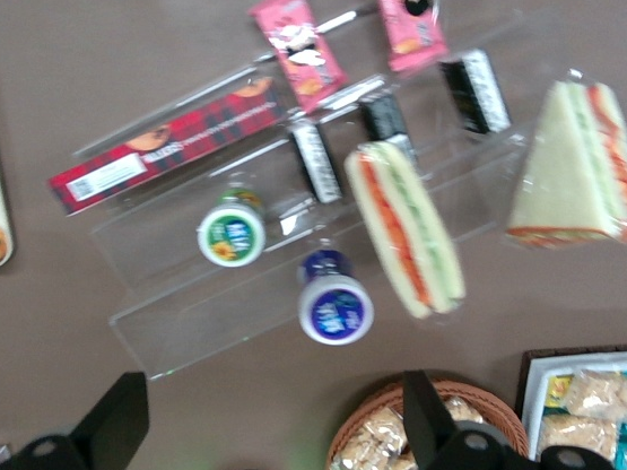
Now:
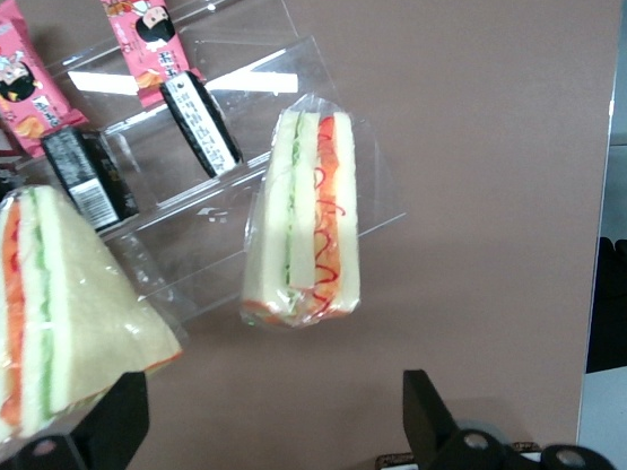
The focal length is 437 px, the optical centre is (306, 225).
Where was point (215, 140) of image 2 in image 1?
[494, 104]
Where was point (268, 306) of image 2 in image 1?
[604, 231]
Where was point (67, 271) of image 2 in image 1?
[429, 206]
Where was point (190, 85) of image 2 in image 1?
[483, 60]
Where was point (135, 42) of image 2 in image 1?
[401, 14]
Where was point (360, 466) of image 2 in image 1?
[511, 357]
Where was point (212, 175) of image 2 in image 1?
[485, 131]
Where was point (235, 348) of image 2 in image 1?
hidden
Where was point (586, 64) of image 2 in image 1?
out of view
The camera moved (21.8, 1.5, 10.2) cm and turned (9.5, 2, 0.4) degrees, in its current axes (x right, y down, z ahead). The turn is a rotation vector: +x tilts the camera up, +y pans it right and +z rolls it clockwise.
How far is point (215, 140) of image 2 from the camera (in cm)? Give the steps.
Match in image 1: (494, 104)
Lens distortion: small
With the camera's turn undone = (494, 104) rotated by (-9.5, -2, -0.4) degrees = (470, 179)
Disparity in x = 470 − 215 = 255 px
Pixels from centre = 470 − 306 = 164 px
Depth = (focal length × move right − pixels from centre × move ahead) ÷ disparity = (437 × 21.8 − 164 × 10.2) ÷ 255 = (9526.6 − 1672.8) ÷ 255 = 7853.8 ÷ 255 = 30.8 cm
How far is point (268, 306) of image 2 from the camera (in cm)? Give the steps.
Match in image 1: (604, 231)
Lens distortion: small
With the camera's turn undone = (604, 231) rotated by (-9.5, -2, -0.4) degrees = (587, 301)
Disparity in x = 587 − 268 = 319 px
Pixels from centre = 587 − 306 = 281 px
Depth = (focal length × move right − pixels from centre × move ahead) ÷ disparity = (437 × 21.8 − 281 × 10.2) ÷ 319 = (9526.6 − 2866.2) ÷ 319 = 6660.4 ÷ 319 = 20.9 cm
